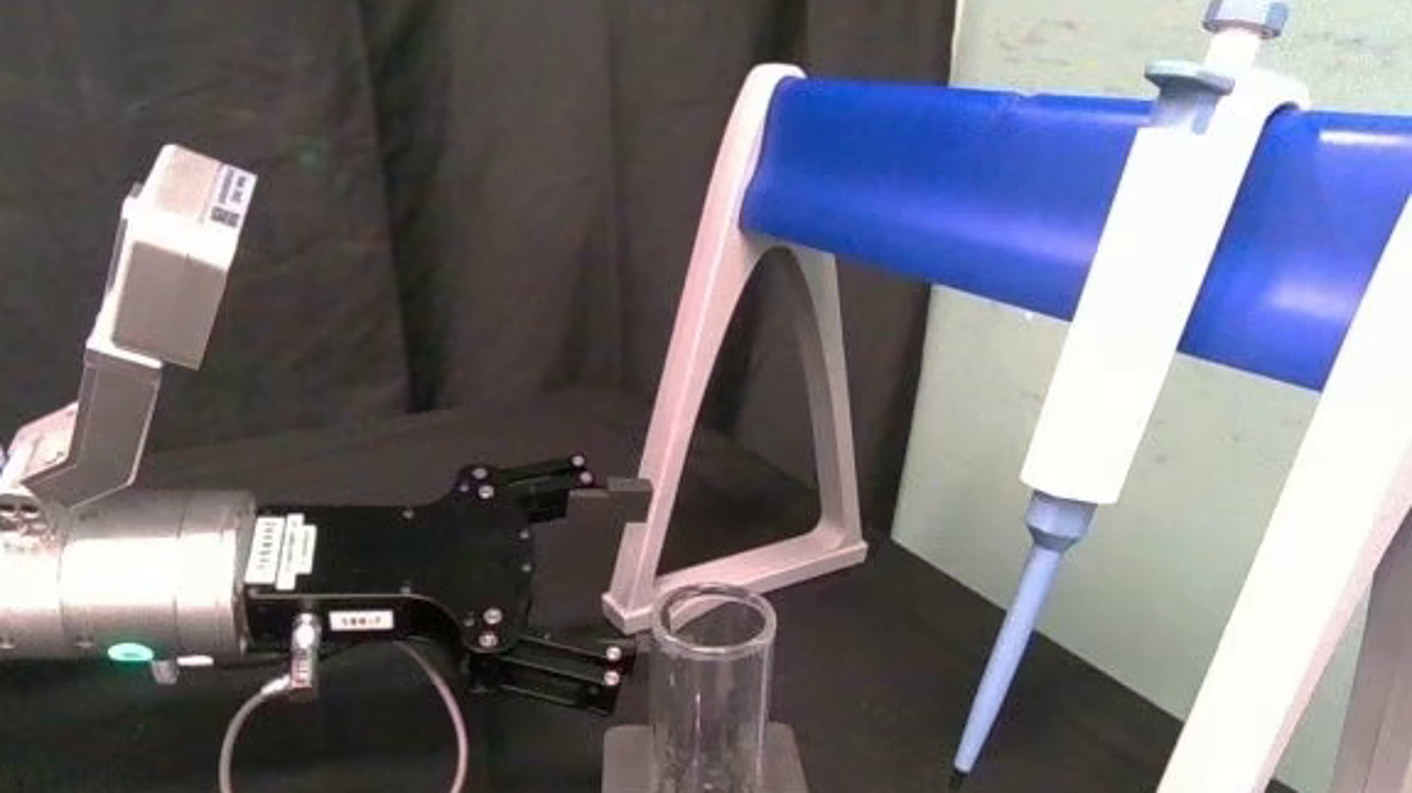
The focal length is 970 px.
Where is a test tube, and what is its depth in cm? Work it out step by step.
Location: (710, 627)
Edges: (653, 767), (759, 770)
Size in the image = sqrt((759 - 653)**2 + (770 - 767)**2) = 106 px
True size ~ 1.5 cm
Distance = focal length * true size / size in the image = 970 * 1.5 / 106 = 13.7 cm
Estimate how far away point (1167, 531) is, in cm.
76.4
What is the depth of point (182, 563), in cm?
31.1
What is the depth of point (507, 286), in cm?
79.7
